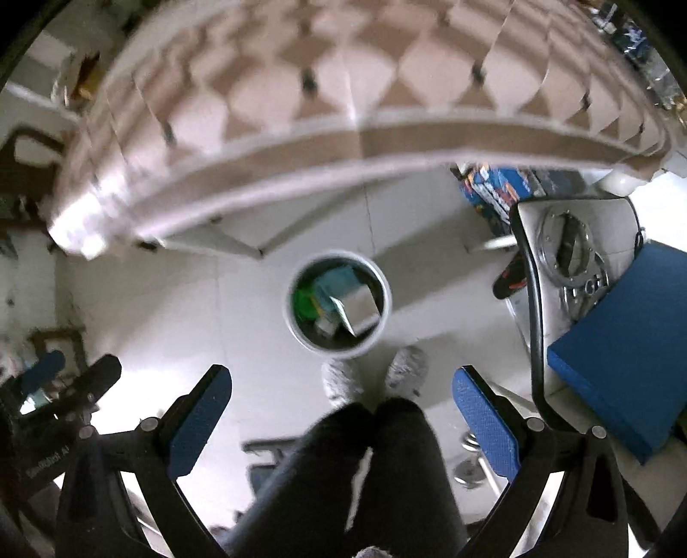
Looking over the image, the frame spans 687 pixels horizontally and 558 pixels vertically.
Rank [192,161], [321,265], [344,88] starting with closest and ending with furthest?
[344,88]
[192,161]
[321,265]

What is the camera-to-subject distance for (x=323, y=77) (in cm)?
13.5

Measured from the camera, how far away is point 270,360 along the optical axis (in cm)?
91.8

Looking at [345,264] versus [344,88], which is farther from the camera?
[345,264]

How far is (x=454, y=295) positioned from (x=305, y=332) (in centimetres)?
51.2

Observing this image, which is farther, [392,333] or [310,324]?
[392,333]

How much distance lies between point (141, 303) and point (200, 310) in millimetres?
408

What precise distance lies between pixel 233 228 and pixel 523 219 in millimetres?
947

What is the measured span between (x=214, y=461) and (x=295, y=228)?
1119 mm

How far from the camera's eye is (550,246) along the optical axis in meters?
0.369

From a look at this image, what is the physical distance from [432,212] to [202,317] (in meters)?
0.964

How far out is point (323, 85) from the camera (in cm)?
13.9

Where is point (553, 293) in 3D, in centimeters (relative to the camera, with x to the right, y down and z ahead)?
(39.0, 0.5, 37.3)

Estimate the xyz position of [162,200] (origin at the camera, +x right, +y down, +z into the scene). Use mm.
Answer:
(-182, -92, 212)

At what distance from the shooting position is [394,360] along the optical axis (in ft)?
2.733

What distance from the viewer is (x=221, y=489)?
950 millimetres

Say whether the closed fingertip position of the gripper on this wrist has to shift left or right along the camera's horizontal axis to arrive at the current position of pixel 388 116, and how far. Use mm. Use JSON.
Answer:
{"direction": "right", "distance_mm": 33}

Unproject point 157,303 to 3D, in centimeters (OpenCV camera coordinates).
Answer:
(-84.5, 5.7, 100.2)

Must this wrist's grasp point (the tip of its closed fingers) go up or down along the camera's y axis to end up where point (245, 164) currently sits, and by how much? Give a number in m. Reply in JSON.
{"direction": "up", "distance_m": 0.143}

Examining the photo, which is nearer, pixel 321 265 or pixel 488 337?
pixel 321 265

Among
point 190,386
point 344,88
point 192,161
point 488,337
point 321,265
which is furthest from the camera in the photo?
point 190,386

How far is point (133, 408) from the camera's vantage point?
1.037 meters

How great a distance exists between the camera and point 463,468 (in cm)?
77.2

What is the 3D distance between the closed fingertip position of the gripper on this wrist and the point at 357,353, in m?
0.484

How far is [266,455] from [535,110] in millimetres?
1233

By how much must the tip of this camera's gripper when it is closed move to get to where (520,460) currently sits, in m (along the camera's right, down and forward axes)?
(0.051, 0.013, -0.078)

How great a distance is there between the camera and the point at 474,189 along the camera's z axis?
74.1 cm
